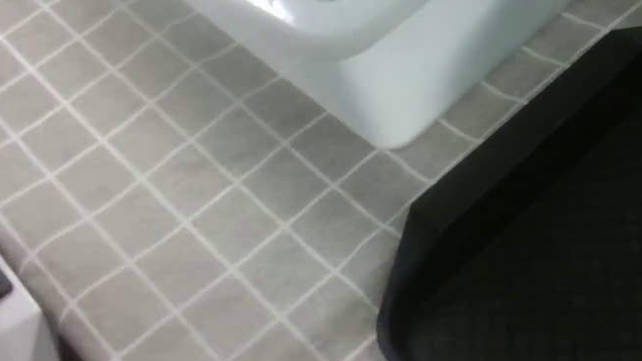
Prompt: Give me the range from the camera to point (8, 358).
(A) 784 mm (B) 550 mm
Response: B

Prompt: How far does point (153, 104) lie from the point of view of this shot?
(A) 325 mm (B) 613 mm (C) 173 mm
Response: B

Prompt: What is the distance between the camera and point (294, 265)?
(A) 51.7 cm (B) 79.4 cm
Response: A

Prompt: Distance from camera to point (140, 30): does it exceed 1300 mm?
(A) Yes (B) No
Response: B

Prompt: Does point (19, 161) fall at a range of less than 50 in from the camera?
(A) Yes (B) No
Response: A

